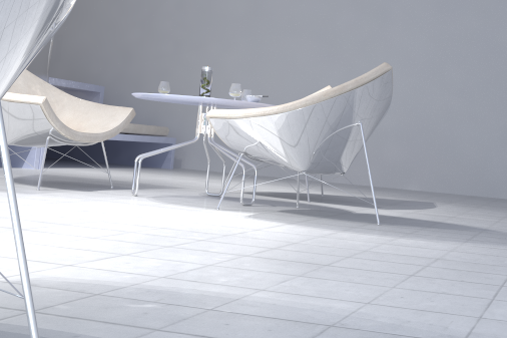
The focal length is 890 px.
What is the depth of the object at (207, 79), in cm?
490.1
